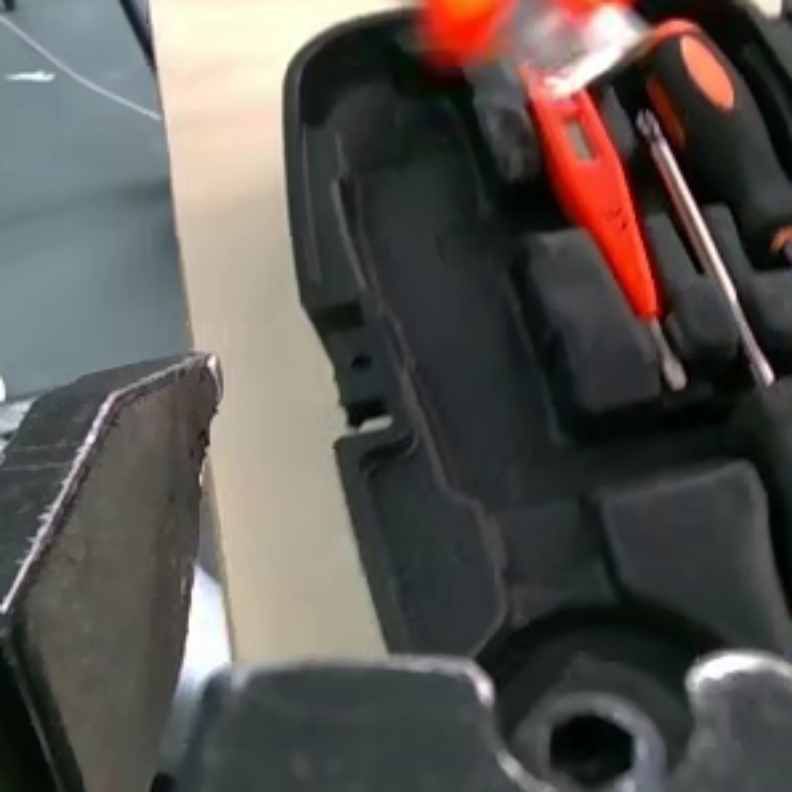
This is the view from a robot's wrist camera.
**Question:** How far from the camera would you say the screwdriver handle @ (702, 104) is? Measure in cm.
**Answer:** Roughly 28.4 cm

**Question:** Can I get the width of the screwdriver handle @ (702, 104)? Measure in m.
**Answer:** Roughly 0.023 m

